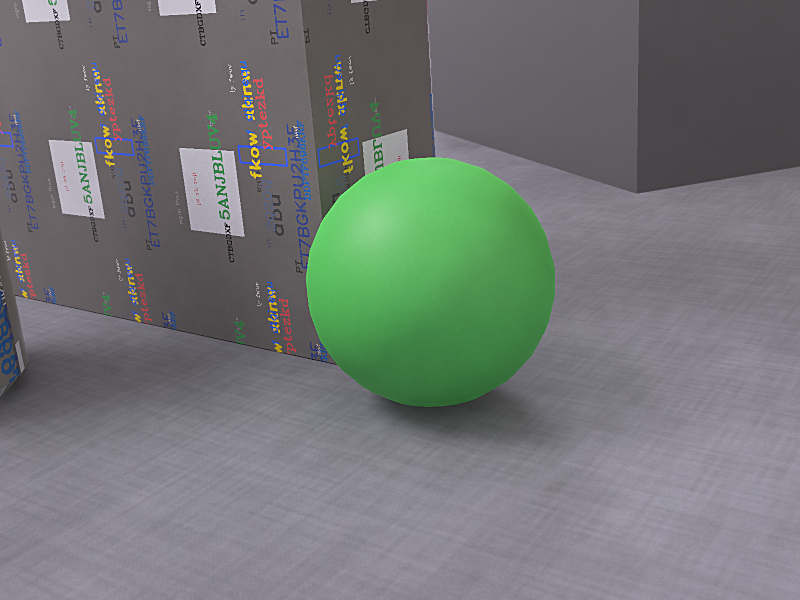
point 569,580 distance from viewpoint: 0.184 m
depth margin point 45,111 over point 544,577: 0.151 m
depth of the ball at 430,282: 0.224 m
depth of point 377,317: 0.229 m
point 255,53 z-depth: 0.273 m
